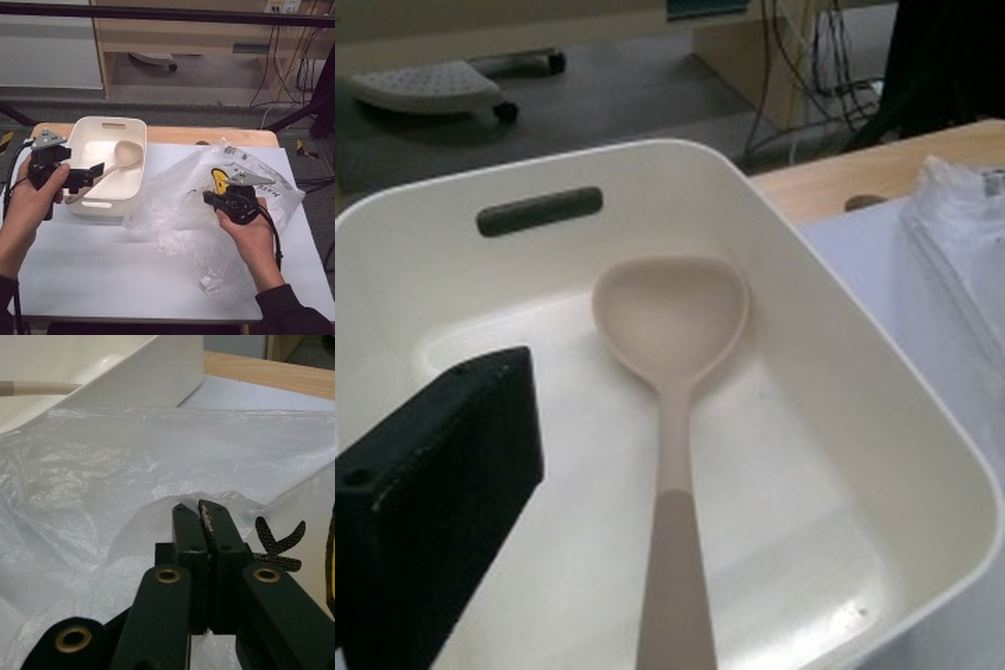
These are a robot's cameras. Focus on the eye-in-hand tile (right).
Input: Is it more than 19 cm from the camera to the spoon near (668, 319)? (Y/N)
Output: Y
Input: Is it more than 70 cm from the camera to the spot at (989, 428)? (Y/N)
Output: N
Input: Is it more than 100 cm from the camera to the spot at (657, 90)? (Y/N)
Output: Y
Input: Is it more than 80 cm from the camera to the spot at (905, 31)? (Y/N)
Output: Y
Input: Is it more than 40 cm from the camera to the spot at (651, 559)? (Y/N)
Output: N
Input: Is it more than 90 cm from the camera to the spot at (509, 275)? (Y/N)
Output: N
